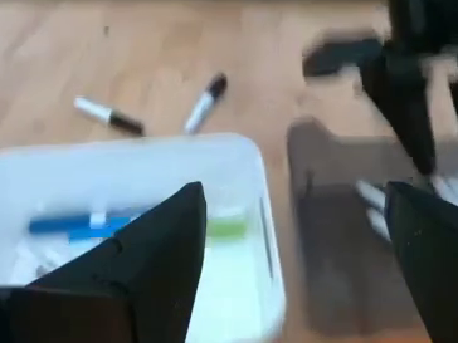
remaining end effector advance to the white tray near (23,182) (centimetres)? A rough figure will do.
16 centimetres
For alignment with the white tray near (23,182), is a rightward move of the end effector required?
no
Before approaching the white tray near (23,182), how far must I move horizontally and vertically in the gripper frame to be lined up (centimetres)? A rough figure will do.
18 centimetres left, 8 centimetres down
